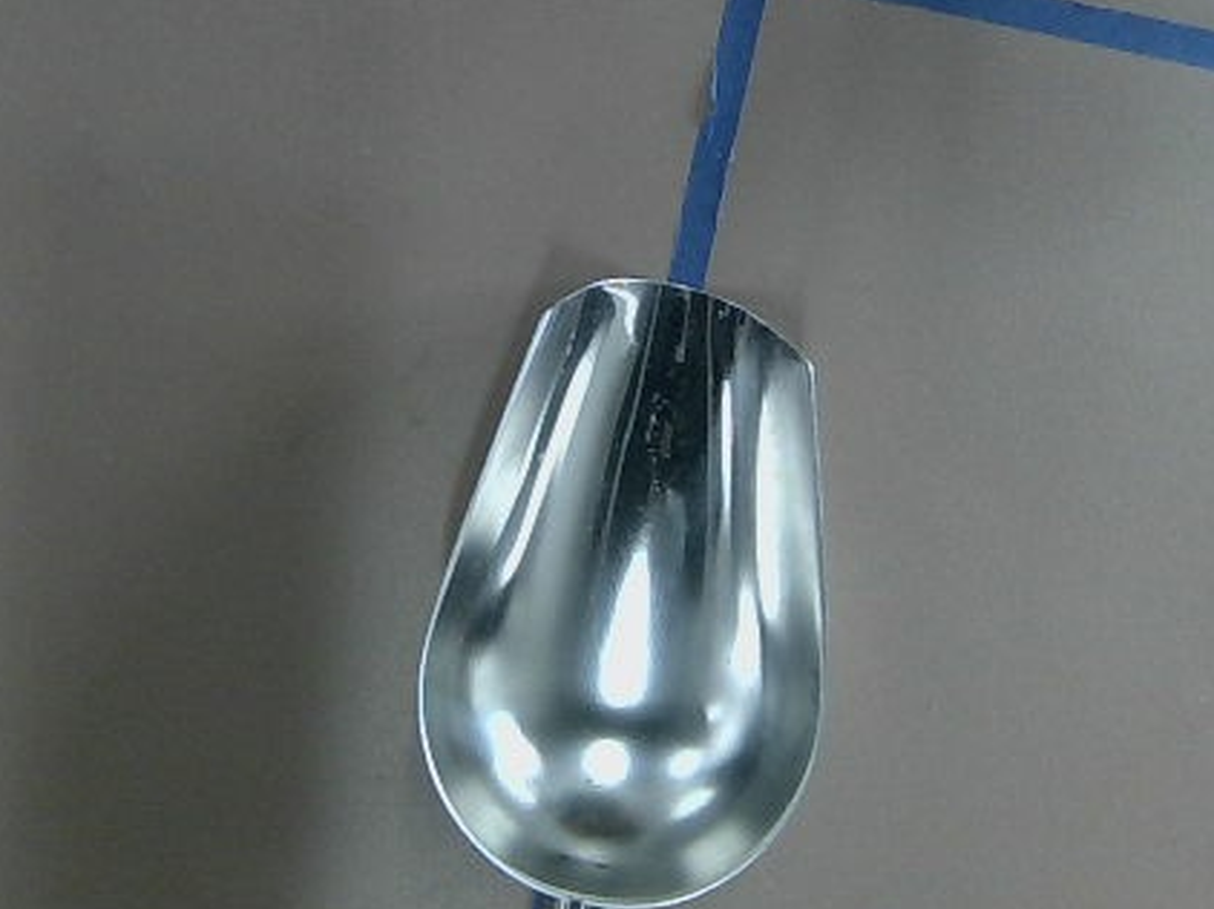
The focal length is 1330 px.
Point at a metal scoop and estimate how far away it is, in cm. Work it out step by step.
Position in the image: (628, 617)
Edges: (614, 907), (634, 283)
Apparent size = √((634 - 614)² + (907 - 283)²) = 624 px
Real size ≈ 15.1 cm
Distance = focal length · real size / apparent size = 1330 · 15.1 / 624 = 32.2 cm
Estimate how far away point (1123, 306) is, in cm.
35.5
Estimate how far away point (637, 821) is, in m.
0.32
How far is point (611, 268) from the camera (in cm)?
35.2
